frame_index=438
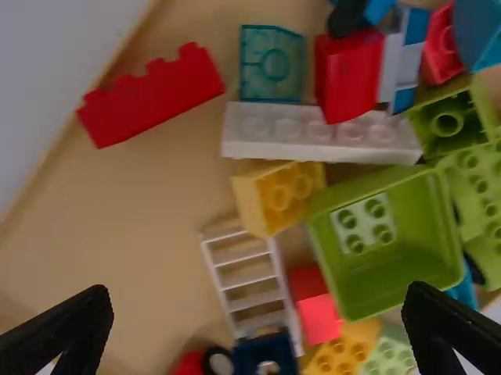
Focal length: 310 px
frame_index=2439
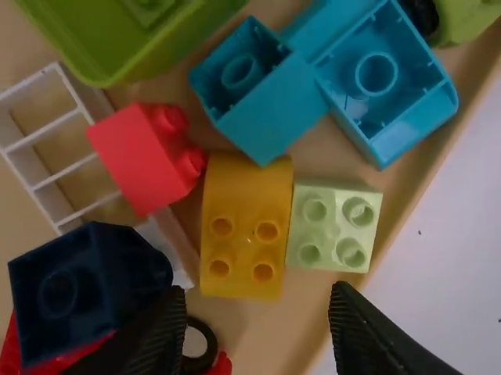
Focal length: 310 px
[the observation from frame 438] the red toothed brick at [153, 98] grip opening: 22 mm
